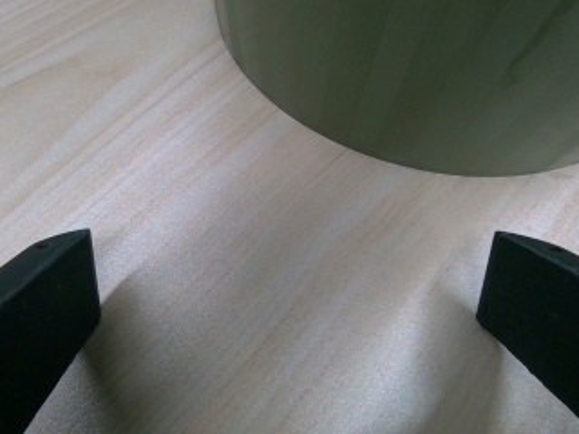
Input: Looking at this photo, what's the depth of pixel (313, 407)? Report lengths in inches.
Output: 3.5 inches or so.
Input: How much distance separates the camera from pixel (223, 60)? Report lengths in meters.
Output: Maybe 0.134 meters.
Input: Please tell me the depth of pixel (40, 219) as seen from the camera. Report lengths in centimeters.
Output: About 10.1 centimeters from the camera.
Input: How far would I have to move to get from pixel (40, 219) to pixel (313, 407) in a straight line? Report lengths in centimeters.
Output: Close to 8.6 centimeters.
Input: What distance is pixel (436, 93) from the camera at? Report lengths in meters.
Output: Pixel (436, 93) sits about 0.092 meters away.
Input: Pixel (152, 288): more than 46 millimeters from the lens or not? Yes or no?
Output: Yes.
